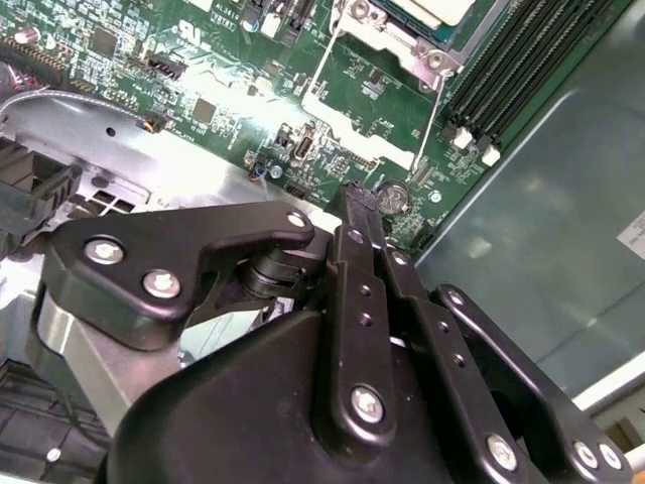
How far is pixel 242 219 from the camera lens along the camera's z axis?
0.104 metres

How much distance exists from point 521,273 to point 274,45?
0.549ft

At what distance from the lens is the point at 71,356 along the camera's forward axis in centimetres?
7.2

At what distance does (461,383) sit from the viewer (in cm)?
7.9

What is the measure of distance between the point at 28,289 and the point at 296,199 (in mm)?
157

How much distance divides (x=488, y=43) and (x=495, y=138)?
50 mm

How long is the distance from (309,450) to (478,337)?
6.8 cm

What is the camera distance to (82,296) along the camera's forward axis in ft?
0.219

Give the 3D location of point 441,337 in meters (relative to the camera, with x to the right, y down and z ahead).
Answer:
(0.028, 0.022, 0.092)

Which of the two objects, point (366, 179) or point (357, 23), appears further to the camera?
point (366, 179)

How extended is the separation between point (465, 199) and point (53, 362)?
0.760ft

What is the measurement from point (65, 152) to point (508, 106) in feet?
0.889

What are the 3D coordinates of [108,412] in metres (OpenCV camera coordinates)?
(-0.035, 0.029, 0.065)

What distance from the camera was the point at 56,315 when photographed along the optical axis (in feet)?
0.232

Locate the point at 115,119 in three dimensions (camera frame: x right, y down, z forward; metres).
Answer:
(-0.126, -0.074, 0.242)

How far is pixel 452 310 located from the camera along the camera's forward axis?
116mm

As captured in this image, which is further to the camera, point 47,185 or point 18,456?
point 18,456

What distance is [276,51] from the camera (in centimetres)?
20.8

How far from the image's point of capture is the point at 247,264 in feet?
0.364

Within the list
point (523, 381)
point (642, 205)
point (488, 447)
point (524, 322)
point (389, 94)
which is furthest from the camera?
point (389, 94)

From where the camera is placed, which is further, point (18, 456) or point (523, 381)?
point (18, 456)

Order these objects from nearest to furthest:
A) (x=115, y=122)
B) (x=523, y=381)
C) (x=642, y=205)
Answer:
(x=523, y=381) → (x=642, y=205) → (x=115, y=122)

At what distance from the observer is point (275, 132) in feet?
0.762
